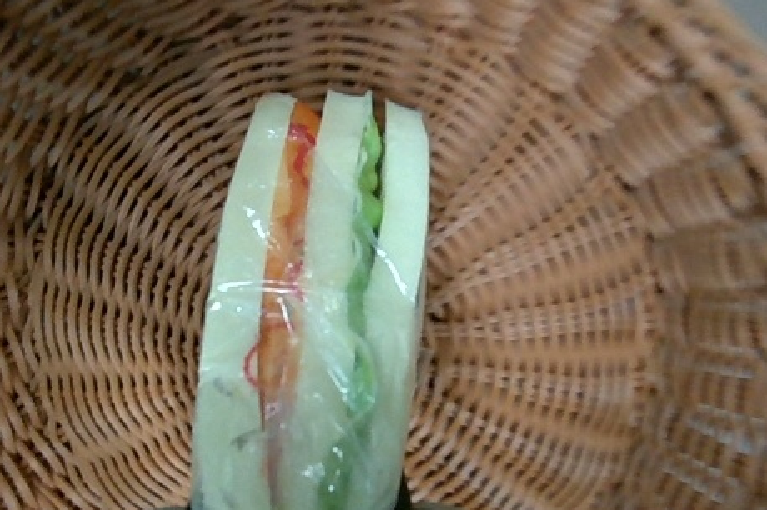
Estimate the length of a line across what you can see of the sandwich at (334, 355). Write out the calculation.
Actual span: about 4.7 cm
Endpoints: (202, 343), (416, 364)
Apparent span = sqrt((416 - 202)^2 + (364 - 343)^2) = 215 px
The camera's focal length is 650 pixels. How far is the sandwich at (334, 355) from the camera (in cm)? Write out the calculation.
Distance = focal length * actual span / apparent span = 650 * 4.7 / 215 = 14.2 cm
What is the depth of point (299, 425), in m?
0.135
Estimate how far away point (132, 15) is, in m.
0.195
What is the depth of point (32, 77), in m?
0.195
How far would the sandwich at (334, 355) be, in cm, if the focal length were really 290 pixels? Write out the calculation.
Distance = focal length * actual span / apparent span = 290 * 4.7 / 215 = 6.3 cm
